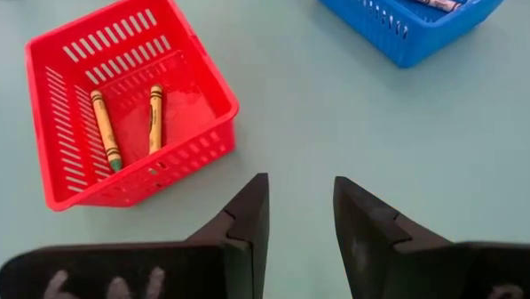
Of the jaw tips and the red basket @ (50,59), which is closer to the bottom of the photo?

the jaw tips

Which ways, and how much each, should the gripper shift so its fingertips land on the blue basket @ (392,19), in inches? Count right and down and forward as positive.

[+2.9, -2.5, +5.1]

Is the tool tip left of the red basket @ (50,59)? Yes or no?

no

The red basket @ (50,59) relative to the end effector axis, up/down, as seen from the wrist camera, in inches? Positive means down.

-1.4

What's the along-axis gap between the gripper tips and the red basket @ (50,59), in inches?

5.3

